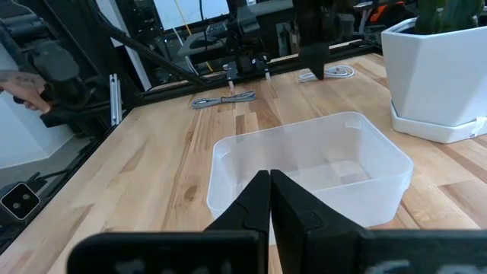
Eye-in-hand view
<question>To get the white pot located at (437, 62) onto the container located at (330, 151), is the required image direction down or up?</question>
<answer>Down</answer>
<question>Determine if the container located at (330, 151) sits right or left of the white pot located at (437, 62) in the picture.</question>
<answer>Left</answer>
